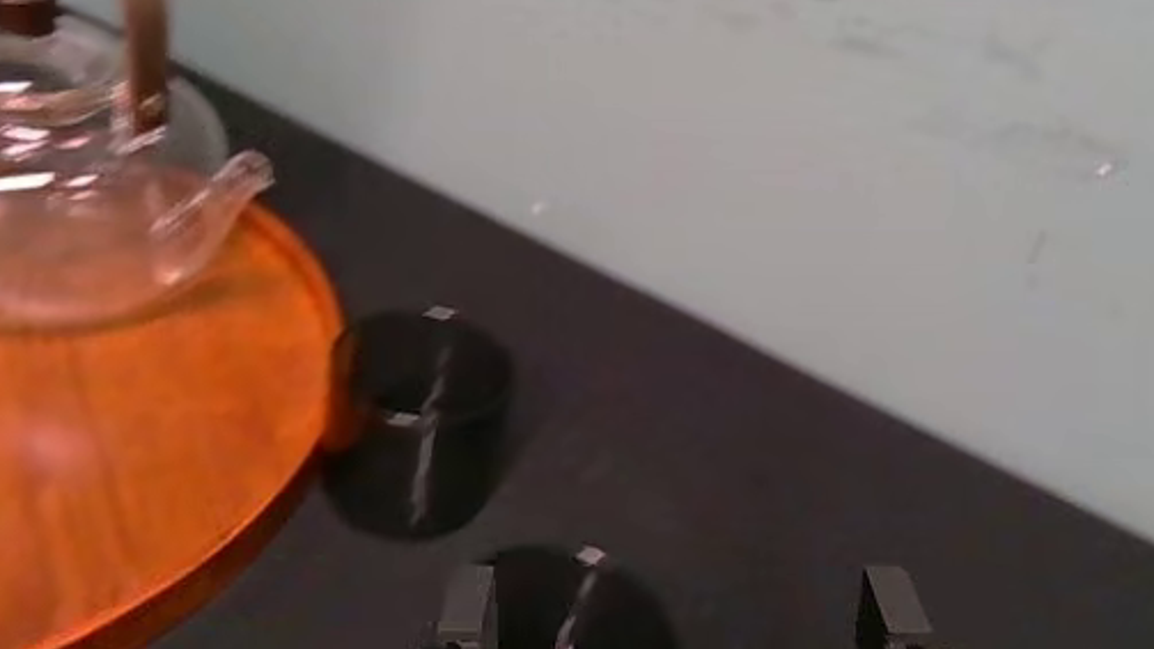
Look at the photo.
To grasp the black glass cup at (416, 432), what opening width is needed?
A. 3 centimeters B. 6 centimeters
B
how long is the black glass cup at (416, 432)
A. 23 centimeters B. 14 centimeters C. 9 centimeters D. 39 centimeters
C
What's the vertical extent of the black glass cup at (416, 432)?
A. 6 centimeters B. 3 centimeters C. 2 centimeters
A
